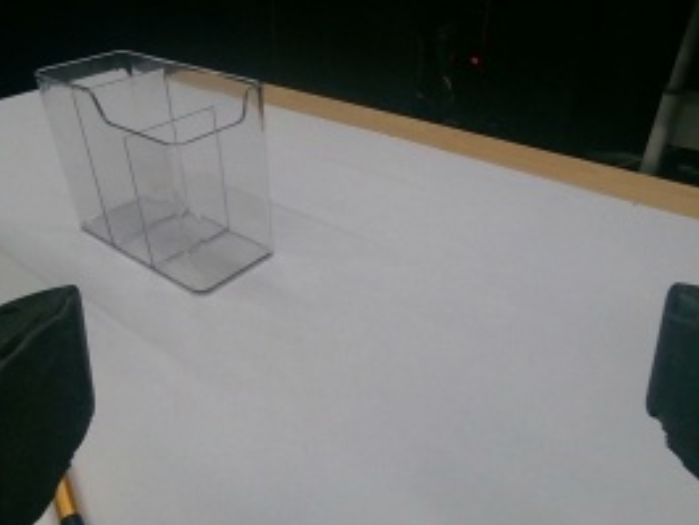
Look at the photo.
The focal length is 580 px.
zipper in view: nope
the spot at pixel 328,114 z distance from camera: 60.4 centimeters
